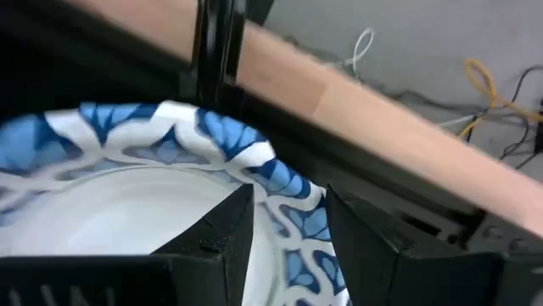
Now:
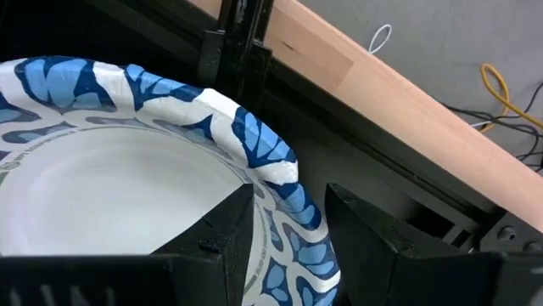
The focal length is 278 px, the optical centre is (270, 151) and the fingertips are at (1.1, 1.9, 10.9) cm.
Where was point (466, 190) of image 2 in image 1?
[448, 196]
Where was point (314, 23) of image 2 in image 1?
[283, 55]
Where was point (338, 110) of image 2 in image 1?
[316, 133]
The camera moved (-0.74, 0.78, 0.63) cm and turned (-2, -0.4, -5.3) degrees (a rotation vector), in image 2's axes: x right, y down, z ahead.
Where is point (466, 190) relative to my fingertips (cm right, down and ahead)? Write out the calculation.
Match in image 1: (448, 196)
Lens distortion: small
With the camera's turn undone = (448, 196) rotated by (2, 0.4, 5.3) degrees = (445, 203)
Shift in x = 445 - 466 = -21 px
Pixels from centre = 445 - 270 = 175 px
Depth = (focal length * move right - pixels from centre * move ahead) / shift = (278 * (-0.74) - 175 * 0.63) / (-21) = (-205.72 - 110.25) / (-21) = -315.97 / (-21) = 15.0 cm
Right of the camera ≈ 10.8 cm
Down from the camera ≈ 2.1 cm
From the fingertips = (right, down, depth) - fingertips = (10.8, 2.1, 15.0) - (1.1, 1.9, 10.9) = (9.7, 0.2, 4.1) cm
Is that point where the fingertips would close? no
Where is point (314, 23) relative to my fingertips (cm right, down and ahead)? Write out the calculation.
Match in image 1: (283, 55)
Lens distortion: small
With the camera's turn undone = (283, 55) rotated by (2, 0.4, 5.3) degrees = (295, 46)
Shift in y = 46 - 23 = 23 px
Pixels from centre = 46 - 151 = -105 px
Depth = (focal length * move down - pixels from centre * move ahead) / shift = (278 * 0.78 - (-105) * 0.63) / 23 = (216.84 - (-66.15)) / 23 = 282.99 / 23 = 12.3 cm
Right of the camera = (x - centre x) * depth / focal length = (314 - 270) * 12.3 / 278 = 1.9 cm
Down from the camera = (y - centre y) * depth / focal length = (23 - 151) * 12.3 / 278 = -5.7 cm
From the fingertips = (right, down, depth) - fingertips = (1.9, -5.7, 12.3) - (1.1, 1.9, 10.9) = (0.8, -7.6, 1.4) cm
Is that point where the fingertips would close? no
